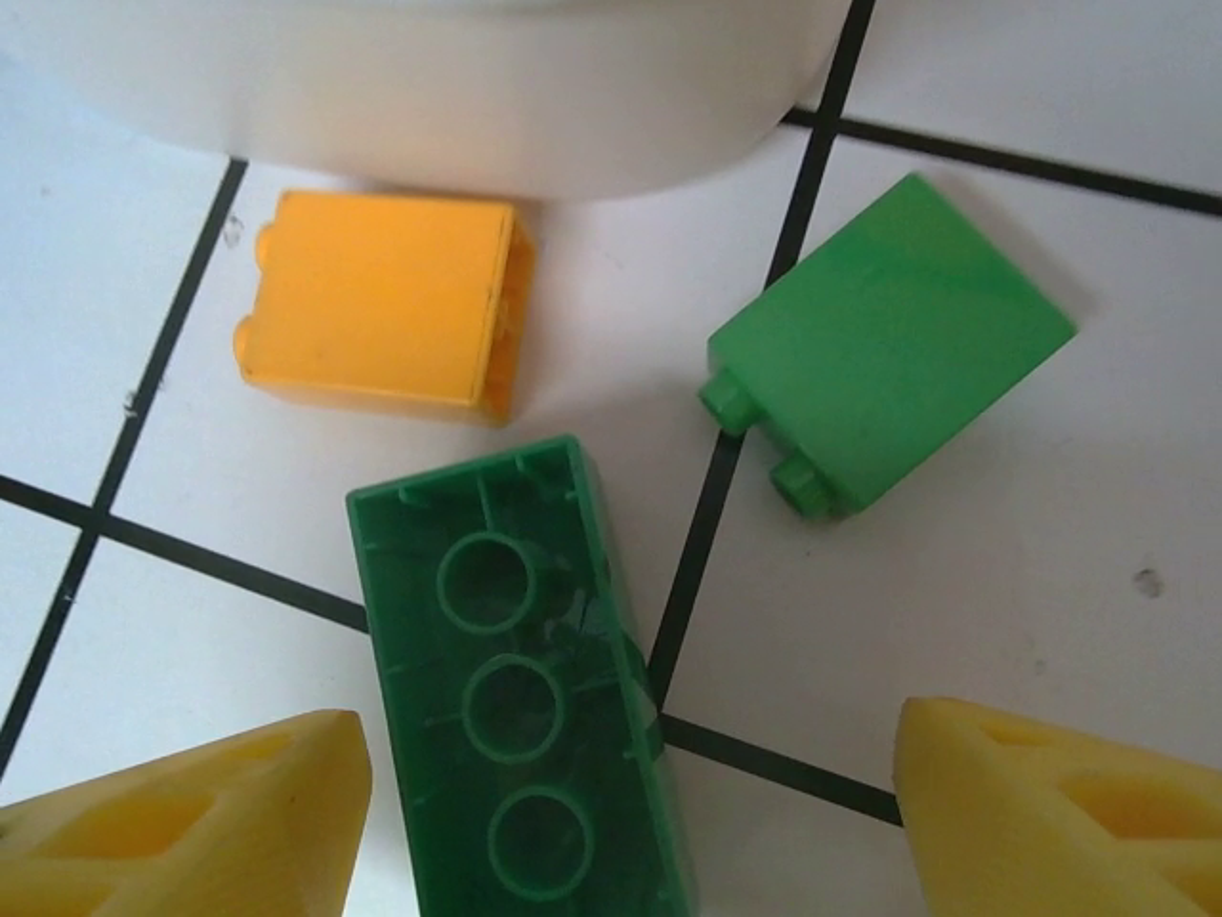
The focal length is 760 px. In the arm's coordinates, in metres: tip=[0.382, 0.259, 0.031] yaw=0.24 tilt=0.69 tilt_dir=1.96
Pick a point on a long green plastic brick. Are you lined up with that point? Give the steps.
Long green plastic brick: pixel (516, 707)
Where the gripper would land if lowered straight down: (632, 738)
Gap right in the image ≈ -0.016 m
Gap up in the image ≈ 0.004 m
Image right, in the arm's axes = (cos(yaw), sin(yaw)) = (cos(0.24), sin(0.24)) = (0.971, 0.238)
Image up, in the arm's axes = (-sin(yaw), cos(yaw)) = (-0.238, 0.971)
Move = gap right * image right + gap up * image up = -0.016 * (0.971, 0.238) + 0.004 * (-0.238, 0.971) = (-0.016, 0.000) m
Goal = tip + move = (0.382, 0.259) + (-0.016, 0.000) = (0.366, 0.259) m
Length of the move = sqrt((-0.016)^2 + 0.000^2) = 0.016 m
Lined up (within 0.02 m)? 0.016 < 0.02, so yes
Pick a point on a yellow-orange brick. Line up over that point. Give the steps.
Yellow-orange brick: pixel (382, 306)
Where the gripper would land if lowered straight down: (632, 738)
Gap right in the image ≈ -0.035 m
Gap up in the image ≈ 0.061 m
Image right, in the arm's axes = (cos(yaw), sin(yaw)) = (cos(0.24), sin(0.24)) = (0.971, 0.238)
Image up, in the arm's axes = (-sin(yaw), cos(yaw)) = (-0.238, 0.971)
Move = gap right * image right + gap up * image up = -0.035 * (0.971, 0.238) + 0.061 * (-0.238, 0.971) = (-0.049, 0.051) m
Goal = tip + move = (0.382, 0.259) + (-0.049, 0.051) = (0.333, 0.310) m
Length of the move = sqrt((-0.049)^2 + 0.051^2) = 0.071 m
Lined up to begin with (within 0.02 m)? 0.071 >= 0.02, so no
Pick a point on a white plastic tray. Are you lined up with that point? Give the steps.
White plastic tray: pixel (440, 96)
Where the gripper would land if lowered straight down: (632, 738)
Gap right in the image ≈ -0.018 m
Gap up in the image ≈ 0.077 m
Image right, in the arm's axes = (cos(yaw), sin(yaw)) = (cos(0.24), sin(0.24)) = (0.971, 0.238)
Image up, in the arm's axes = (-sin(yaw), cos(yaw)) = (-0.238, 0.971)
Move = gap right * image right + gap up * image up = -0.018 * (0.971, 0.238) + 0.077 * (-0.238, 0.971) = (-0.036, 0.070) m
Goal = tip + move = (0.382, 0.259) + (-0.036, 0.070) = (0.346, 0.329) m
Length of the move = sqrt((-0.036)^2 + 0.070^2) = 0.079 m
Lined up (within 0.02 m)? 0.079 >= 0.02, so no
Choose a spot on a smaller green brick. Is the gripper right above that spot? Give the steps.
Smaller green brick: pixel (888, 344)
Where the gripper would land if lowered straight down: (632, 738)
Gap right in the image ≈ 0.036 m
Gap up in the image ≈ 0.051 m
Image right, in the arm's axes = (cos(yaw), sin(yaw)) = (cos(0.24), sin(0.24)) = (0.971, 0.238)
Image up, in the arm's axes = (-sin(yaw), cos(yaw)) = (-0.238, 0.971)
Move = gap right * image right + gap up * image up = 0.036 * (0.971, 0.238) + 0.051 * (-0.238, 0.971) = (0.023, 0.058) m
Goal = tip + move = (0.382, 0.259) + (0.023, 0.058) = (0.405, 0.317) m
Length of the move = sqrt(0.023^2 + 0.058^2) = 0.062 m
Lined up (within 0.02 m)? 0.062 >= 0.02, so no
